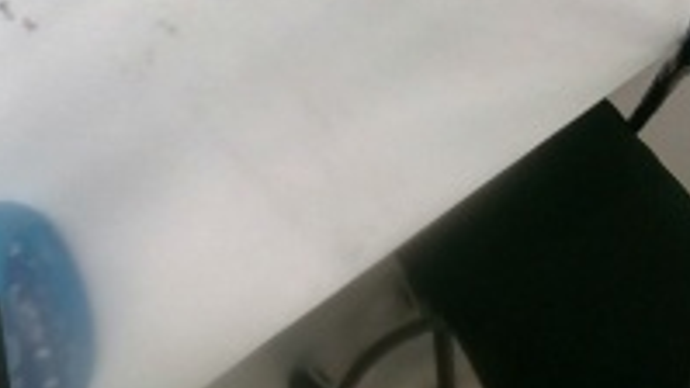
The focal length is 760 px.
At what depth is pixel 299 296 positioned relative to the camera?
0.893 ft

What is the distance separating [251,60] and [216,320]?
0.09 metres

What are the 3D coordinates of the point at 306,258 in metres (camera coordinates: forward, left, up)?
(0.271, 0.014, -0.023)

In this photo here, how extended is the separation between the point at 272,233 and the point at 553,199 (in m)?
0.19

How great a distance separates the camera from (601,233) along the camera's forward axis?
16.02 inches

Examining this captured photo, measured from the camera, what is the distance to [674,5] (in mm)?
287

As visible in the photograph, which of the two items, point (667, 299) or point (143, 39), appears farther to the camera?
point (667, 299)

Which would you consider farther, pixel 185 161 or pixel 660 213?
pixel 660 213

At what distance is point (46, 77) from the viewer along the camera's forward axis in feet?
0.81

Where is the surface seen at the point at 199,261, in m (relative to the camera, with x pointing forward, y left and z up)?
(0.264, 0.052, -0.024)

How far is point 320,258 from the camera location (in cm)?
27.2

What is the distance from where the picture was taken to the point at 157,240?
0.26m

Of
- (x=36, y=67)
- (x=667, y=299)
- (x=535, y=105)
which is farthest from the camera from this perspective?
(x=667, y=299)

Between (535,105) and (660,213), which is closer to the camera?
(535,105)

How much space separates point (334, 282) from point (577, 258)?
18.2cm

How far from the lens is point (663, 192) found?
41.7 centimetres

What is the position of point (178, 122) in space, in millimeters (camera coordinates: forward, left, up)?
(257, 57, 24)

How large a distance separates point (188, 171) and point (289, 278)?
0.05 meters

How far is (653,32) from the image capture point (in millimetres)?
287

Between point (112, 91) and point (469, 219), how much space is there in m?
0.22

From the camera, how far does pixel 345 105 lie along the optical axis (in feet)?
0.88

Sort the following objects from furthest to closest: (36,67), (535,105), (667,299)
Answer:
1. (667,299)
2. (535,105)
3. (36,67)

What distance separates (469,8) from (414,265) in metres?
0.20
